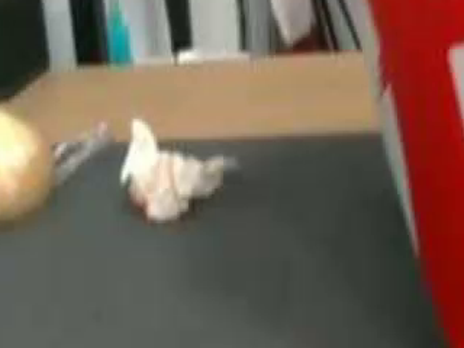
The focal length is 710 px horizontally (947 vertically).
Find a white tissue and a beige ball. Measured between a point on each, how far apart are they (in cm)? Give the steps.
White tissue: at (163, 180), depth ≈ 50.4 cm
Beige ball: at (3, 151), depth ≈ 52.3 cm
Offset in the image plane ≈ 12.1 cm
Depth offset = 52.3 − 50.4 = 1.9 cm
Total distance = √(offset in the image plane² + depth offset²) = √(12.1² + 1.9²) = 12.2 cm
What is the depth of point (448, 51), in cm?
27.6
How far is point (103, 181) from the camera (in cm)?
58.2
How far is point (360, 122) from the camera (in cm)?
62.8
